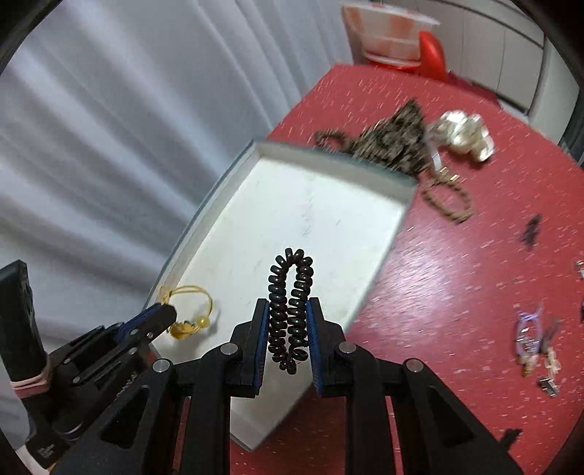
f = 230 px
Query: What depth does the camera see the spot at pixel column 301, row 211 at, in centimetres? No need to be exact. Number only.
Result: 24
Query: Range to the spot at pixel column 145, row 181, in centimetres? No need to be exact. Number only.
Result: 35
Query: How long would a straight line from the spot at pixel column 367, row 155 to the spot at pixel column 326, row 121 be, in centimetres? No need to be exact. Number only.
Result: 11
Query: How far does the camera sit from the spot at pixel column 326, row 121, in centimetres? No need to be exact. Number only.
Result: 28
Query: Estimate the distance between the camera and the spot at pixel column 232, row 349. (Unit: centimetres) No need to be exact. Number only.
Result: 7
Query: Guess how far the spot at pixel column 367, row 155 is from the lens. (Unit: centimetres) No need to be exact. Number only.
Result: 22
Query: How far back from the lens is the spot at pixel column 165, row 186, in centimetres? No need to be exact. Number only.
Result: 42
